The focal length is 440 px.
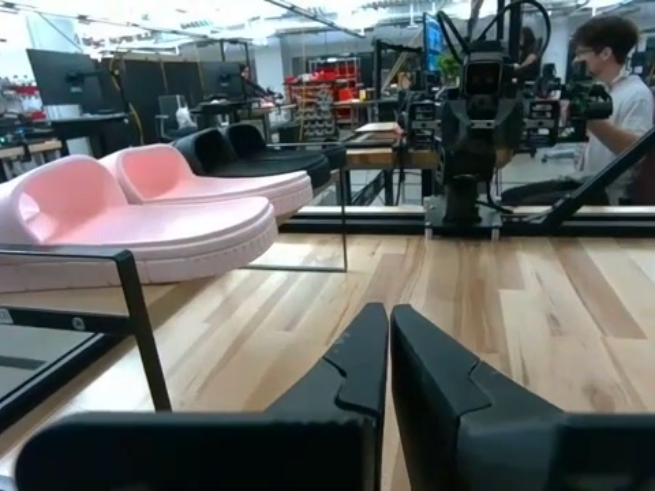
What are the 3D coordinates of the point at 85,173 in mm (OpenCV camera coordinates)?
(-165, -49, 310)

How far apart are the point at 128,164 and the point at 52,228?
0.325 feet

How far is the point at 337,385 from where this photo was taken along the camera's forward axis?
0.215ft

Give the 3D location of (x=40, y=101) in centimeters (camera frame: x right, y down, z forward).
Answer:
(-235.7, -118.3, 376.0)

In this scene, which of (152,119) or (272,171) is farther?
(152,119)

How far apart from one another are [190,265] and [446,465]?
216 mm

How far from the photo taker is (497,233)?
0.70 metres

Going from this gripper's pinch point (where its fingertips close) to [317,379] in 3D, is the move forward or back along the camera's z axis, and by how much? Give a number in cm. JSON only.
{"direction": "back", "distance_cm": 4.1}

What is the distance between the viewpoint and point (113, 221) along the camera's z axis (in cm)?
29.4

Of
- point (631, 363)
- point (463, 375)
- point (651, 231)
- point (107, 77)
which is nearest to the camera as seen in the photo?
point (463, 375)

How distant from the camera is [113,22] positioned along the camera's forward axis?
14.323 ft

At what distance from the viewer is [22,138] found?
11.766 ft

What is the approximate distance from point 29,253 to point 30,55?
14.141 feet

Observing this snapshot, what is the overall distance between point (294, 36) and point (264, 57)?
0.38 metres

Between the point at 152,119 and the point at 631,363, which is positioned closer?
the point at 631,363

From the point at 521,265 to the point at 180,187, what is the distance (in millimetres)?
460

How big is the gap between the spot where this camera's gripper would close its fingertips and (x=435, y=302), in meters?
0.44

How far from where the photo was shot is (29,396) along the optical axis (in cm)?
39.5

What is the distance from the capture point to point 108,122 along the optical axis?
399.9 centimetres

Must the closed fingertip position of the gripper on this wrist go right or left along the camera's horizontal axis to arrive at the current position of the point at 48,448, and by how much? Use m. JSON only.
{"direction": "left", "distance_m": 0.039}

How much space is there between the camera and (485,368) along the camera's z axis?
0.231ft

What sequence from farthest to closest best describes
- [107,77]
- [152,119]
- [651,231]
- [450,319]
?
[152,119] → [107,77] → [651,231] → [450,319]

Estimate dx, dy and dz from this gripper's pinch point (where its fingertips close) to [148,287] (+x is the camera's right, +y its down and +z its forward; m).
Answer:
(-0.119, 0.004, 0.149)

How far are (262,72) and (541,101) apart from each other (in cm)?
455.9

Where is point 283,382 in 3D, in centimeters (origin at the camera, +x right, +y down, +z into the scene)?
(-4.0, 12.6, 40.8)

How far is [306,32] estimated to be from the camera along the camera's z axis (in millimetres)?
4475
